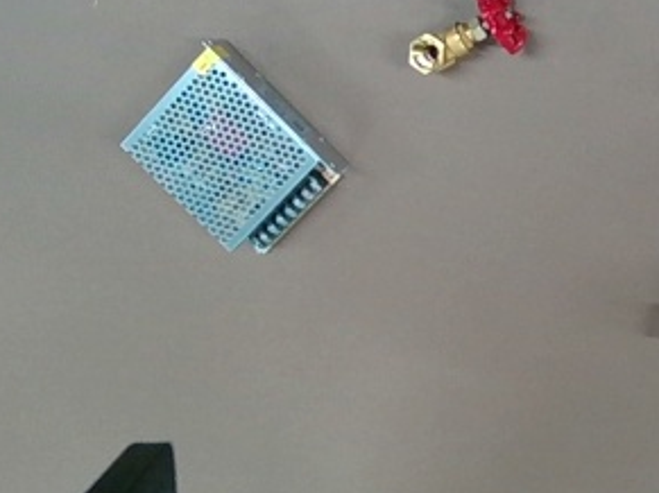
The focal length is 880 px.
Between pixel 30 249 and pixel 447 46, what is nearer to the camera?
pixel 447 46

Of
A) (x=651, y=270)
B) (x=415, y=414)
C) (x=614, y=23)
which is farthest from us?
(x=415, y=414)

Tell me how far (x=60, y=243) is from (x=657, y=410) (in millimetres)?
476

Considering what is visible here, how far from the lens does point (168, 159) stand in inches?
25.68

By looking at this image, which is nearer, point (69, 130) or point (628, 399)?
point (628, 399)

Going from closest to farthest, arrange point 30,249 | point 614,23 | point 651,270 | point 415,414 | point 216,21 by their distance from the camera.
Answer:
point 614,23 → point 651,270 → point 216,21 → point 415,414 → point 30,249

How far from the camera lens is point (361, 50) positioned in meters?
0.623

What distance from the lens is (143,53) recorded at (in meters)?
0.668

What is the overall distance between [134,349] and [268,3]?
29.5 cm

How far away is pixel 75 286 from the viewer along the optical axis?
737 millimetres

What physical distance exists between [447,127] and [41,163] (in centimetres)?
31.5

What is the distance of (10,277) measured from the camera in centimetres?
75.1

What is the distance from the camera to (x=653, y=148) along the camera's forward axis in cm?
58.3

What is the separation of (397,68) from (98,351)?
33.3cm

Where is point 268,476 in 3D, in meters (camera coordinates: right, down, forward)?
(-0.045, 0.181, 0.738)

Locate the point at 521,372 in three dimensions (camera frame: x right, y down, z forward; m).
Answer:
(0.144, 0.094, 0.656)

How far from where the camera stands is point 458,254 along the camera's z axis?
0.644 metres

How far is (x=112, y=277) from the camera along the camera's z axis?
2.383 feet

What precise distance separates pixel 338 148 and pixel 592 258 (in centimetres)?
20.1

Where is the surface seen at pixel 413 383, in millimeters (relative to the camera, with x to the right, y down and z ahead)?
(65, 104, 682)

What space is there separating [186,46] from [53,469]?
0.373 metres

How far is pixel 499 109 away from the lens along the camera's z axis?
60.6cm
